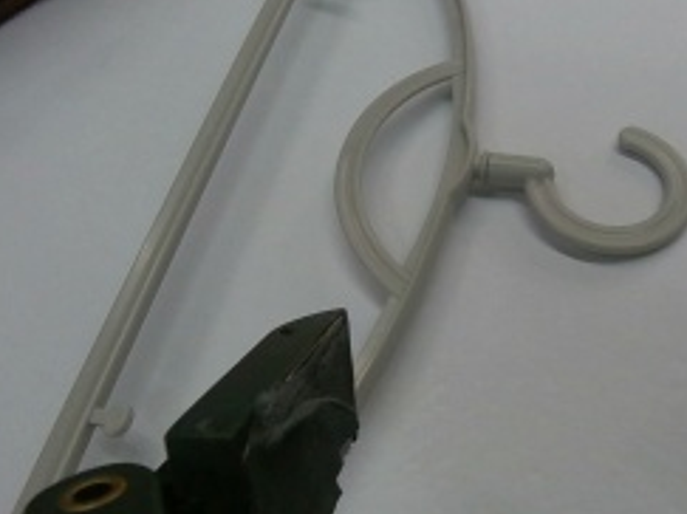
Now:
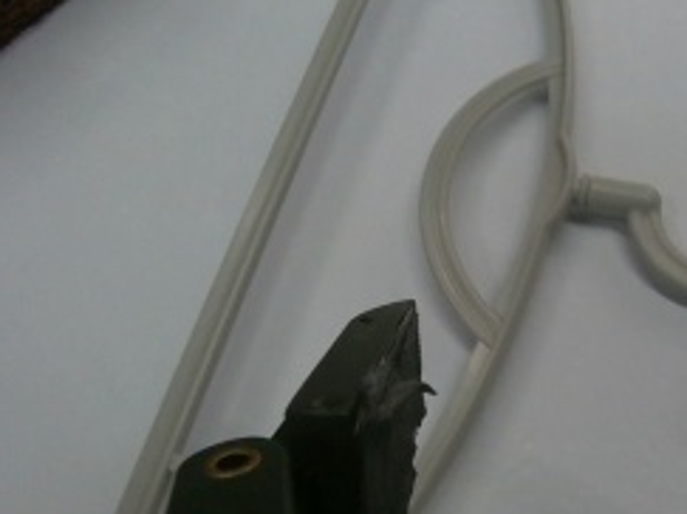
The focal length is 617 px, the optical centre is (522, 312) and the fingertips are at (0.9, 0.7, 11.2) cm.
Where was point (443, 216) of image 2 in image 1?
[358, 199]
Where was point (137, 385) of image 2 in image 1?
[56, 364]
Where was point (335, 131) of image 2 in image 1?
[254, 133]
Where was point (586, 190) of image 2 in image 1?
[486, 164]
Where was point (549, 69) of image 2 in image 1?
[452, 69]
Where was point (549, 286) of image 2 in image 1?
[456, 250]
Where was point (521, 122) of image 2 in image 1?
[429, 117]
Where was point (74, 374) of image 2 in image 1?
out of view
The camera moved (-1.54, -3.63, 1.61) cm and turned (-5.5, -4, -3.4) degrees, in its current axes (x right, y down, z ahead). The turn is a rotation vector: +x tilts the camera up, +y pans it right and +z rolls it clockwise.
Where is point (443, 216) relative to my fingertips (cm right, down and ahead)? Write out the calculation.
In image 1: (358, 199)
Lens distortion: small
Corrected for the turn = (358, 199) rotated by (5.5, 4, 3.4) degrees = (409, 130)
Disparity in y = 130 − 216 = -86 px
Pixels from centre = 130 − 312 = -182 px
Depth = (focal length × move down − pixels from centre × move ahead) ÷ disparity = (617 × (-3.63) − (-182) × 1.61) ÷ (-86) = (-2239.71 − (-293.02)) ÷ (-86) = -1946.69 ÷ (-86) = 22.6 cm
Right of the camera = (x − centre x) × depth ÷ focal length = (443 − 522) × 22.6 ÷ 617 = -2.9 cm
Down from the camera = (y − centre y) × depth ÷ focal length = (216 − 312) × 22.6 ÷ 617 = -3.5 cm
Offset = (right, down, depth) − fingertips = (-2.9, -3.5, 22.6) − (0.9, 0.7, 11.2) = (-3.8, -4.2, 11.4) cm
Is that point where the fingertips would close? no
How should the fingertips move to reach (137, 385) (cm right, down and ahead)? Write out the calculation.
In image 1: (56, 364)
Lens distortion: small
Corrected for the turn = (56, 364) rotated by (5.5, 4, 3.4) degrees = (120, 278)
Disparity in y = 278 − 385 = -107 px
Pixels from centre = 278 − 312 = -34 px
Depth = (focal length × move down − pixels from centre × move ahead) ÷ disparity = (617 × (-3.63) − (-34) × 1.61) ÷ (-107) = (-2239.71 − (-54.74)) ÷ (-107) = -2184.97 ÷ (-107) = 20.4 cm
Right of the camera = (x − centre x) × depth ÷ focal length = (137 − 522) × 20.4 ÷ 617 = -12.7 cm
Down from the camera = (y − centre y) × depth ÷ focal length = (385 − 312) × 20.4 ÷ 617 = 2.4 cm
Offset = (right, down, depth) − fingertips = (-12.7, 2.4, 20.4) − (0.9, 0.7, 11.2) = (-13.6, 1.7, 9.2) cm
Is that point where the fingertips would close? no
